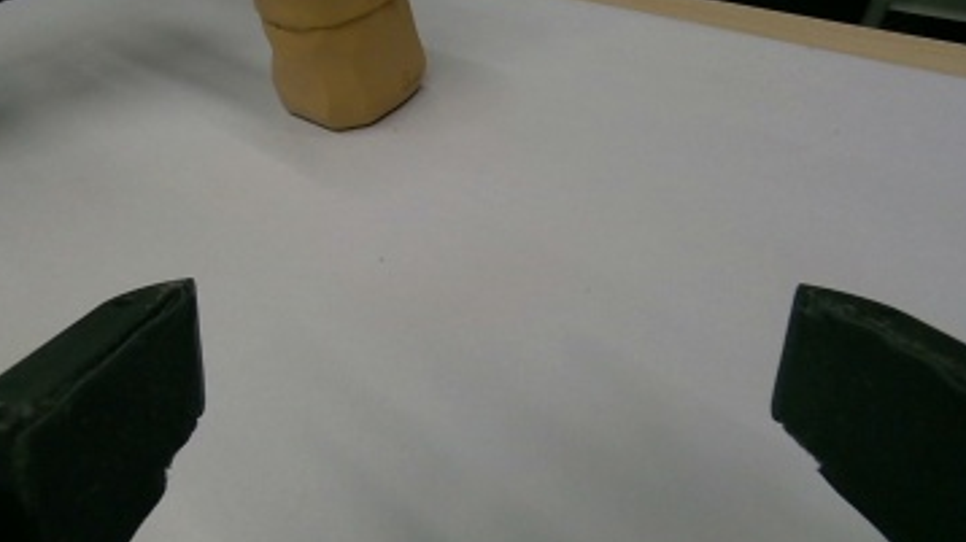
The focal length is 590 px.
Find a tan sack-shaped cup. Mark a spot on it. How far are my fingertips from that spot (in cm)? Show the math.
Where the fingertips would meet: at (474, 287), depth: about 11.2 cm
Tan sack-shaped cup: at (338, 41), depth: about 28.3 cm
Forward = object depth - fingertip depth = 28.3 - 11.2 = 17.1 cm
Right of the fingertips: about -5.2 cm
Down from the fingertips: about -10.9 cm
Distance = sqrt(forward^2 + right^2 + down^2) = sqrt(17.1^2 + (-5.2)^2 + (-10.9)^2) = 20.9 cm
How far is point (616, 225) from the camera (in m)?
0.241
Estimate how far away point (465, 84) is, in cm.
33.7
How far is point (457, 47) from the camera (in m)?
0.373
